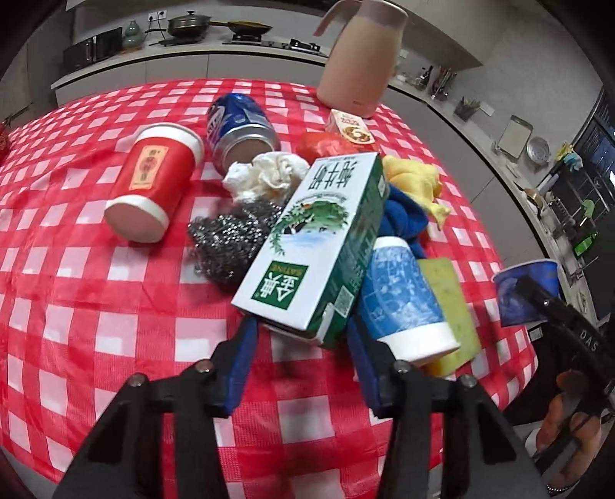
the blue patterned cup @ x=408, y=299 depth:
12 centimeters.
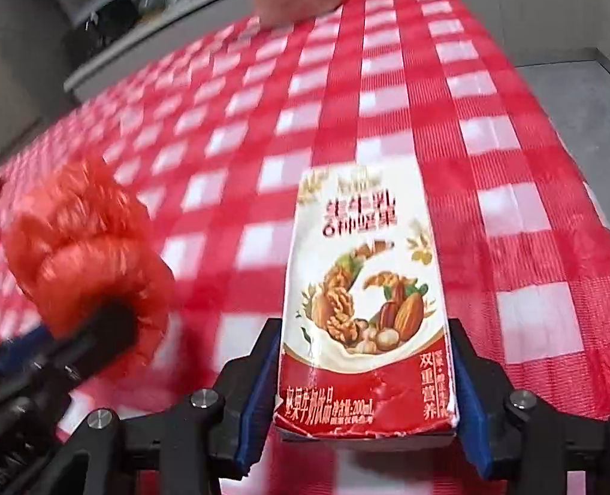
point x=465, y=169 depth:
17 centimeters.
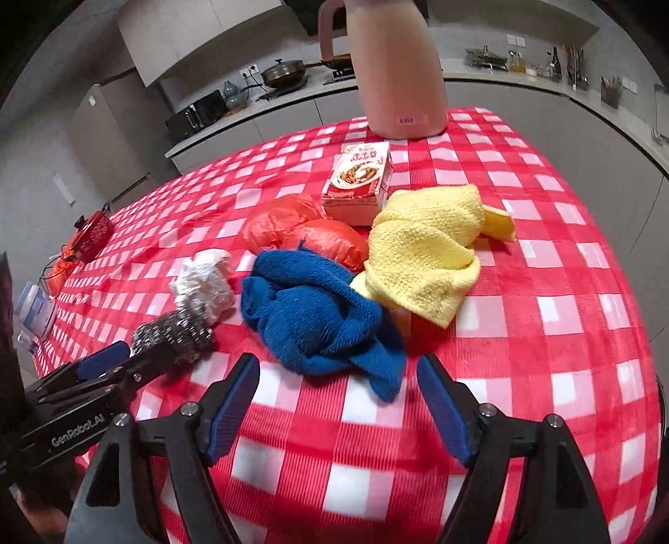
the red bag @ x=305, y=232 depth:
17 centimeters.
